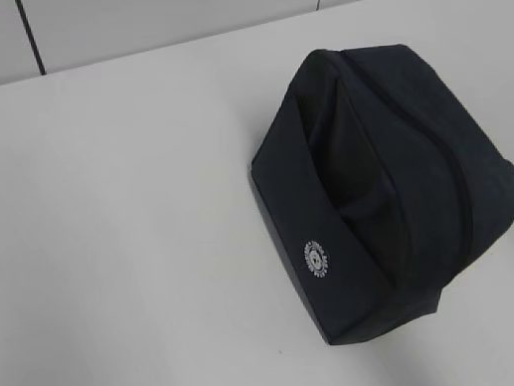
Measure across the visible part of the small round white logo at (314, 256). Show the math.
Real size ≈ 3.3 cm
Edges: (307, 242), (324, 275)
Size in pixels = sqrt((324 - 307)^2 + (275 - 242)^2) = 37 px
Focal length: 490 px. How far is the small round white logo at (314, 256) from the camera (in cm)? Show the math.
Distance = focal length * real size / size in pixels = 490 * 3.3 / 37 = 43.7 cm
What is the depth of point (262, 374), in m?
0.422
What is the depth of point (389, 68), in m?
0.383
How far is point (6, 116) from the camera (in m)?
0.511
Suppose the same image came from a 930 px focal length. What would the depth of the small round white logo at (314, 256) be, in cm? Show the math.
Distance = focal length * real size / size in pixels = 930 * 3.3 / 37 = 82.9 cm
